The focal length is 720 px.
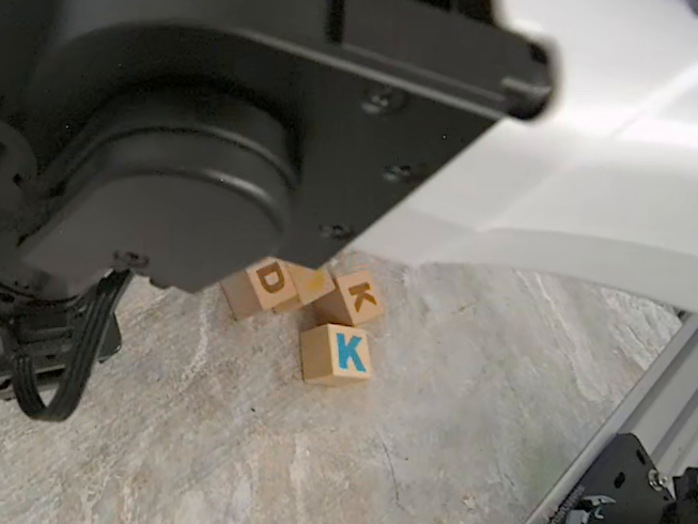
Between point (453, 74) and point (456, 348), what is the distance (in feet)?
1.591

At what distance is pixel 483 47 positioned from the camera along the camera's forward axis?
11.1cm

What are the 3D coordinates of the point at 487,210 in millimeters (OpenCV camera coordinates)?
(21, -9, 134)

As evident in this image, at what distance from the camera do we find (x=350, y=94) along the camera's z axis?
4.06 inches

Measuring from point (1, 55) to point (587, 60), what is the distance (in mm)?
100

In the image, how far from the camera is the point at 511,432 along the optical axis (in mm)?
592

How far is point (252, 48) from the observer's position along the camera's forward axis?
0.312ft

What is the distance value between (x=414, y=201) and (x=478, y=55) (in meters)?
0.027

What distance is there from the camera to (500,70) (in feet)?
0.363

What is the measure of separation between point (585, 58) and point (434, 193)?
28mm

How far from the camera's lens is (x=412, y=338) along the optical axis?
554 mm

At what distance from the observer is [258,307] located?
0.439 metres

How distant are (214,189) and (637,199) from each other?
73mm

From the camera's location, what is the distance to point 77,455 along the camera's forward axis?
0.367 meters

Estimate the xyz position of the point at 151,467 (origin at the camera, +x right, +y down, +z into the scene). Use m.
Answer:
(-0.109, 0.105, 0.394)

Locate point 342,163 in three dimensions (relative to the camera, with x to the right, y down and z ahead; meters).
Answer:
(-0.002, -0.015, 0.117)

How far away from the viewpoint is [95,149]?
10.3cm
